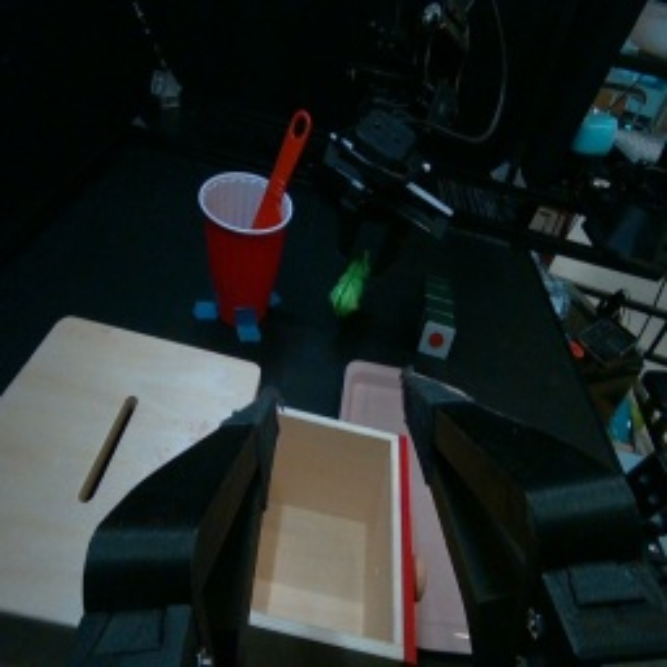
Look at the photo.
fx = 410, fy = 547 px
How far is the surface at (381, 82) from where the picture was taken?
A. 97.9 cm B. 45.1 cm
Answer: B
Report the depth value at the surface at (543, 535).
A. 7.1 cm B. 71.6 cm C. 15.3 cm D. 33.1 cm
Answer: A
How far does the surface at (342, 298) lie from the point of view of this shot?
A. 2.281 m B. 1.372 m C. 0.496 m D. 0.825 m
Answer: C
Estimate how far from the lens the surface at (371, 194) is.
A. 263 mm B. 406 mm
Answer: B
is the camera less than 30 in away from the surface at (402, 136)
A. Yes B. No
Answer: A
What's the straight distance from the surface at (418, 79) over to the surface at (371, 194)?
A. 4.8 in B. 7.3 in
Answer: A
